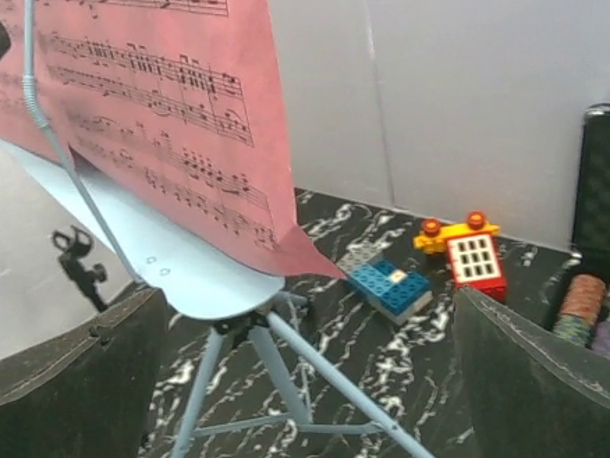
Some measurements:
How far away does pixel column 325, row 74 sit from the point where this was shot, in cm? 83.1 centimetres
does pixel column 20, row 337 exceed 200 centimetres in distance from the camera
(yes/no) No
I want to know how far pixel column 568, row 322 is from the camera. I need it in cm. 63.0 centimetres
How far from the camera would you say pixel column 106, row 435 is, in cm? 10.8 centimetres
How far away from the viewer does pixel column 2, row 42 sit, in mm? 222 millimetres
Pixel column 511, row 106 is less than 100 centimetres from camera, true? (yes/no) Yes
